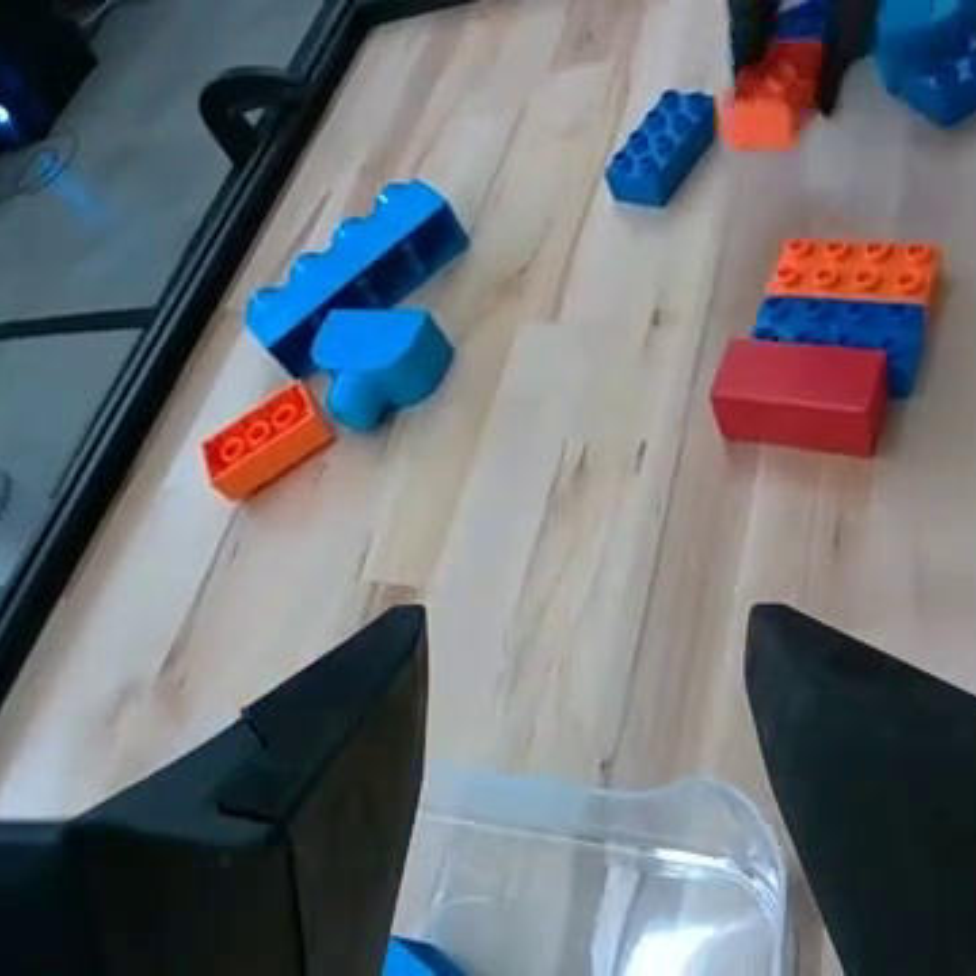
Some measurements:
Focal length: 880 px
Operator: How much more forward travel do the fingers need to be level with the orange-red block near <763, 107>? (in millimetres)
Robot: 324 mm or so.
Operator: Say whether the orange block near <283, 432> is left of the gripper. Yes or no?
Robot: yes
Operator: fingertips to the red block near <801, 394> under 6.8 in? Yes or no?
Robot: no
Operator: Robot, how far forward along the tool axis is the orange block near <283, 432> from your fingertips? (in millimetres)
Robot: Estimated 338 mm.
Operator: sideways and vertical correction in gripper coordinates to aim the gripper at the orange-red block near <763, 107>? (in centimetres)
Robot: You'd move 10.3 cm right and 8.5 cm up.
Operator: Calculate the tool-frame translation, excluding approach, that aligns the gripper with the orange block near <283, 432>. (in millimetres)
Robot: Move 125 mm left and 68 mm down.
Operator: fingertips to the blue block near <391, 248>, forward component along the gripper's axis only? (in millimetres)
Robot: Roughly 396 mm ahead of the tips.
